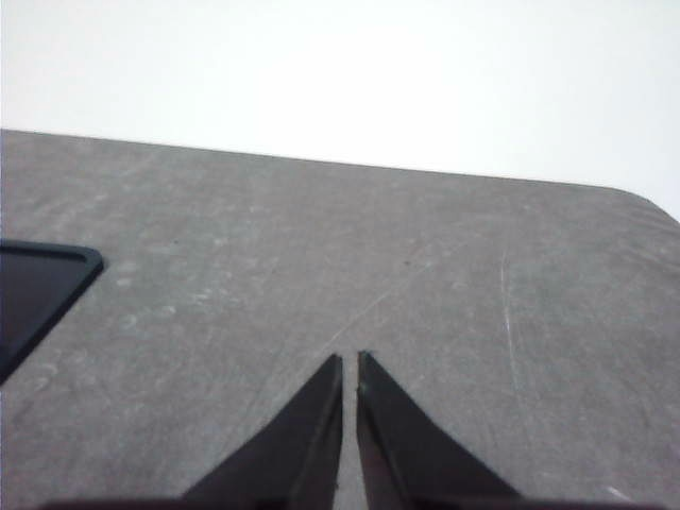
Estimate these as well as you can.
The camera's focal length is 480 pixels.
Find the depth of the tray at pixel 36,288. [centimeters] 37.8 cm from the camera.
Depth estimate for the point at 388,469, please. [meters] I'd say 0.077 m.
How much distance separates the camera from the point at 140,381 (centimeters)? About 30.9 cm from the camera.
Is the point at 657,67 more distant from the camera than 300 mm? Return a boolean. True
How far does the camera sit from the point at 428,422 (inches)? Depth: 3.5 in.
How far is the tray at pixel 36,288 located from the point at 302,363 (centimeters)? My estimate is 22.1 cm.
